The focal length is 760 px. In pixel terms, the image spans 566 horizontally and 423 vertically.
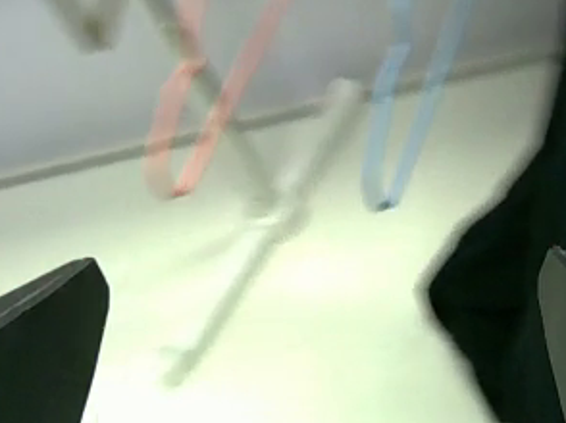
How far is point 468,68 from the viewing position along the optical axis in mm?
800

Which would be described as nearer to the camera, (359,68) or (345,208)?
(345,208)

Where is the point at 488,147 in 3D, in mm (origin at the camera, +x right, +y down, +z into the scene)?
(198, -62, 718)

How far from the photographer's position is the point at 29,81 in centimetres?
92.9

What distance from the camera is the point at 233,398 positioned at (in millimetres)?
651

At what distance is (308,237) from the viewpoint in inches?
28.93

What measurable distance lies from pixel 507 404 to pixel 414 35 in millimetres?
420

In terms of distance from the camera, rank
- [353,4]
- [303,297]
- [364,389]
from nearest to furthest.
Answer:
1. [364,389]
2. [303,297]
3. [353,4]

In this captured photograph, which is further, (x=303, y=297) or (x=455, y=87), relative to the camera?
(x=455, y=87)

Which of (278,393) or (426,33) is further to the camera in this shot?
(426,33)

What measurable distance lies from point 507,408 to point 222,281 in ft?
0.94

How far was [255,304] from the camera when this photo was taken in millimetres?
708

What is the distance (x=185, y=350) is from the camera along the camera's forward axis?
0.68 metres

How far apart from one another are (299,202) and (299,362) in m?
0.17

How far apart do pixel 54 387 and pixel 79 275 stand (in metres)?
0.02

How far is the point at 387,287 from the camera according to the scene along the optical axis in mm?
661

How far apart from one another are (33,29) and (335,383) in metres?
0.53

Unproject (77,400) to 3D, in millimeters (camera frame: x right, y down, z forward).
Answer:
(-36, 34, 140)

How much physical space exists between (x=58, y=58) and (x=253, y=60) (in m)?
0.23

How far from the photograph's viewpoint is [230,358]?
67.9cm

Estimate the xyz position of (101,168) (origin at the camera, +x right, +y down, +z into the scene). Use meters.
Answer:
(-0.217, -0.053, 0.935)

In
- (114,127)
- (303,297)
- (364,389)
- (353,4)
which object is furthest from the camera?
(114,127)

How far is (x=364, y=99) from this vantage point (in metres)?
0.83
